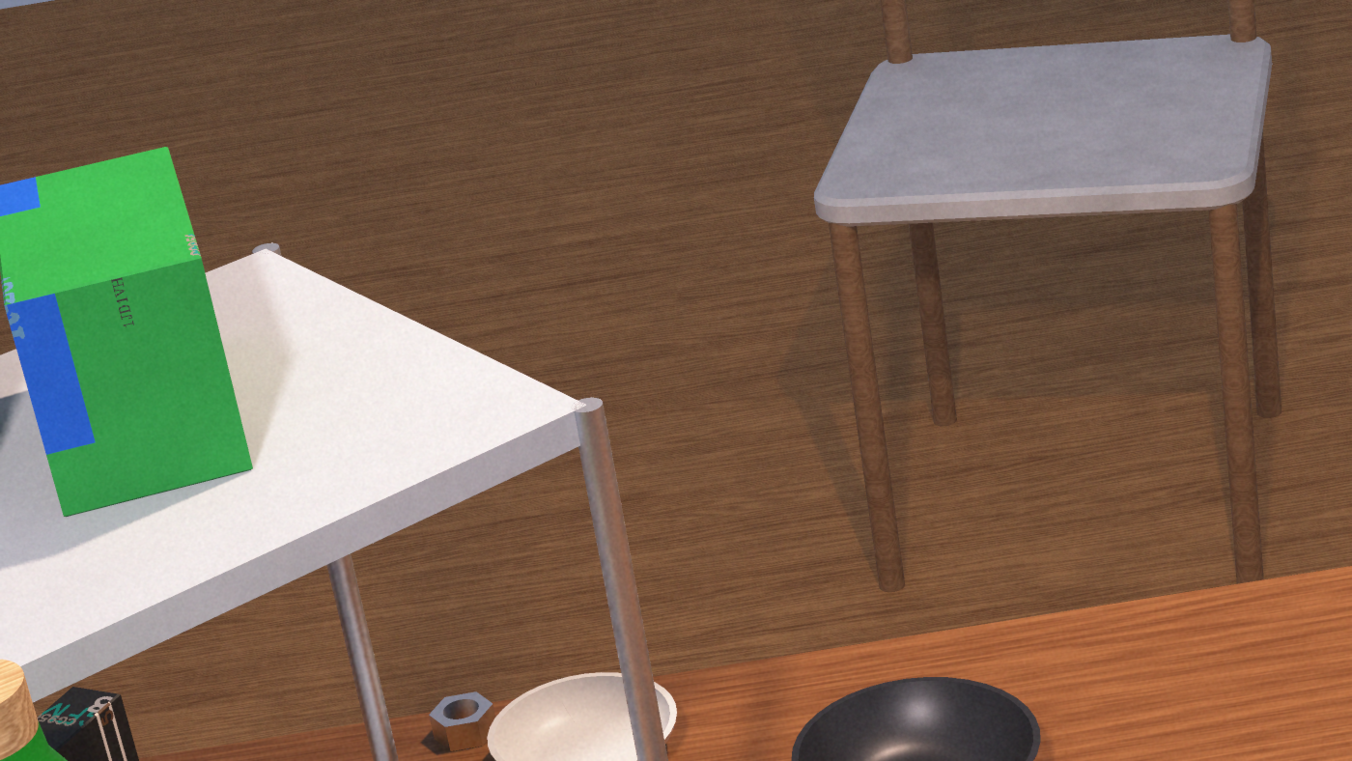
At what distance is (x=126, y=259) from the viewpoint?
93.1 cm

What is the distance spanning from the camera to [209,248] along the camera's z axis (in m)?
4.244

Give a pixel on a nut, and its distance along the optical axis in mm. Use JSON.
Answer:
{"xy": [462, 720], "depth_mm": 1280}

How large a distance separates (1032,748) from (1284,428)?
2.139 metres

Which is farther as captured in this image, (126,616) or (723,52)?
(723,52)

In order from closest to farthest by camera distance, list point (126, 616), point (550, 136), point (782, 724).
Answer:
point (126, 616) → point (782, 724) → point (550, 136)

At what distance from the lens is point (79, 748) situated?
121.0cm

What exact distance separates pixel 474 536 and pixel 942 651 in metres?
2.032

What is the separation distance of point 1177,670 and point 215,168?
3.472 metres

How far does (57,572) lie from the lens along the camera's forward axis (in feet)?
2.995

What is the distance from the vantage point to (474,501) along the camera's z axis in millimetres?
3375

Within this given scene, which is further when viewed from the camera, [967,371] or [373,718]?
[967,371]

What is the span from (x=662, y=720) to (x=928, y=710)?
0.120 meters

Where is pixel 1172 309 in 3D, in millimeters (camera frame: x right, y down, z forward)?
(625, -89, 3555)

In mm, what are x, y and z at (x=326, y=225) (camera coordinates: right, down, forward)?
(-525, -233, 4256)

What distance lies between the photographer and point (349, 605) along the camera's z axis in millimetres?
1204

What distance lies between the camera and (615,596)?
0.991 m

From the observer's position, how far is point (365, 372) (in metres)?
1.016
